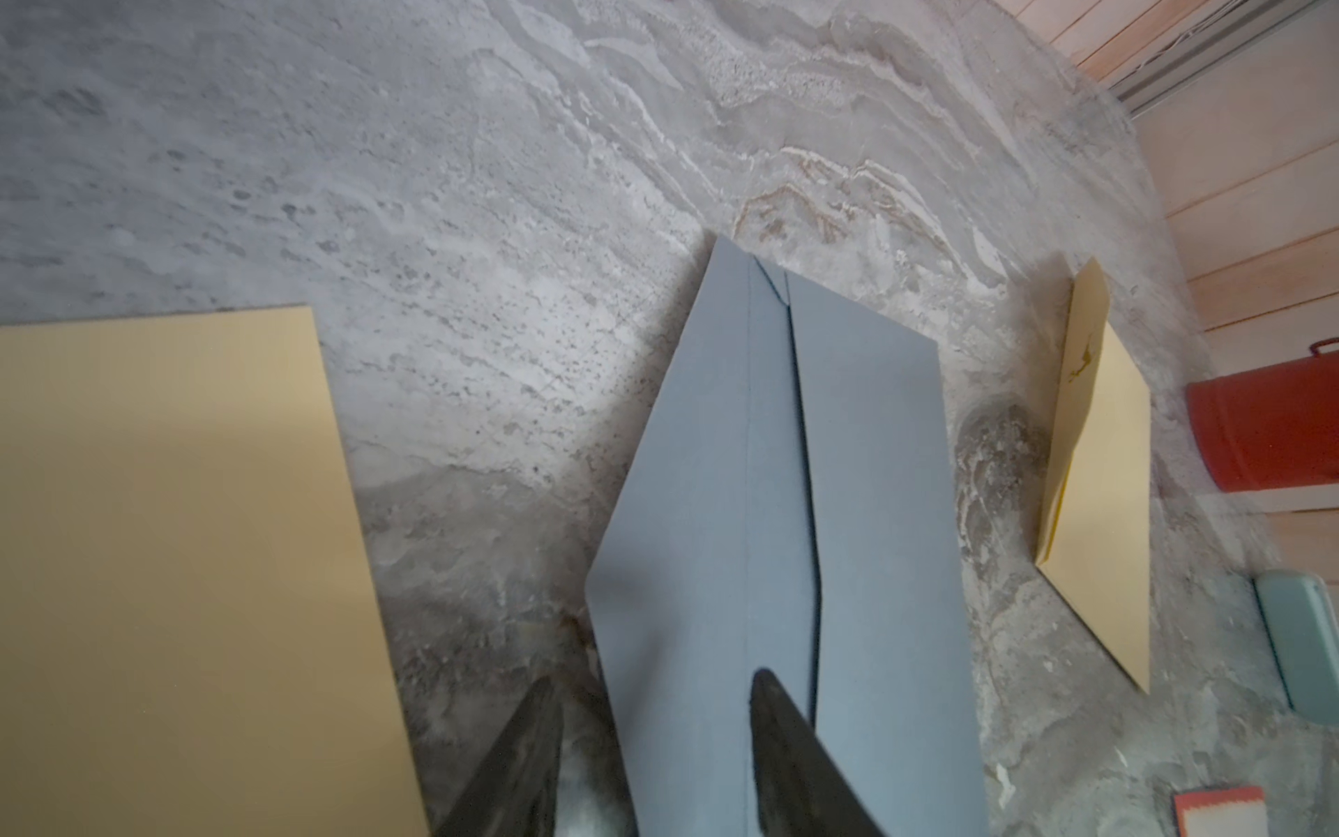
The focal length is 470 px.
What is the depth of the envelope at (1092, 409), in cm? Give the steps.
True size ≈ 20.7 cm
Edges: (1092, 631), (1093, 259)
Size in pixels = √((1093 − 1092)² + (631 − 259)²) = 372 px
Distance = focal length × true size ÷ size in pixels = 470 × 20.7 ÷ 372 = 26.2 cm
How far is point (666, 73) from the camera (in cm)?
16.7
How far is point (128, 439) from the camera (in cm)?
8.3
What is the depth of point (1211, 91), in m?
0.48
